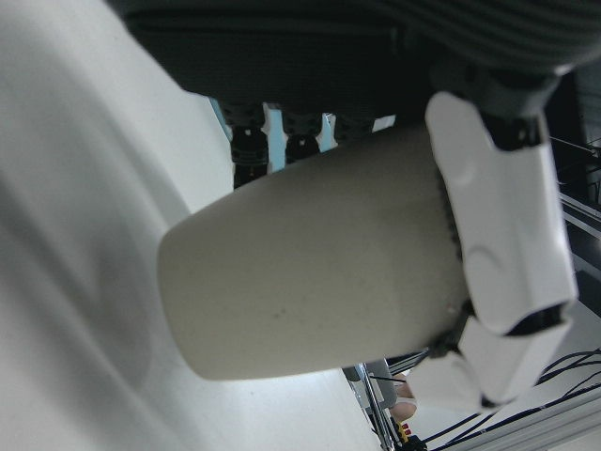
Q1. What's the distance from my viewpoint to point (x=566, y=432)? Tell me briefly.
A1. Measured from the camera, point (x=566, y=432) is 29.2 inches away.

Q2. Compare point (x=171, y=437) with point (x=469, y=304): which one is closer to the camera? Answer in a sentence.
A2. For point (x=171, y=437) versus point (x=469, y=304), closer to the camera is point (x=469, y=304).

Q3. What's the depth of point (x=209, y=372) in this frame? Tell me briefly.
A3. The camera depth at point (x=209, y=372) is 4.7 inches.

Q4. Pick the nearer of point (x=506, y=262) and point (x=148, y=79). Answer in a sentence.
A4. Checking point (x=506, y=262) against point (x=148, y=79), the one with less depth is point (x=506, y=262).

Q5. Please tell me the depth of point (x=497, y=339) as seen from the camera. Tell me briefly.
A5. Point (x=497, y=339) lies at roughly 3.1 inches from the camera.

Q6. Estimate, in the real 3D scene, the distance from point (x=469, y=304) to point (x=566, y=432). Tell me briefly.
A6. The estimated distance from point (x=566, y=432) to point (x=469, y=304) is 33.3 inches.

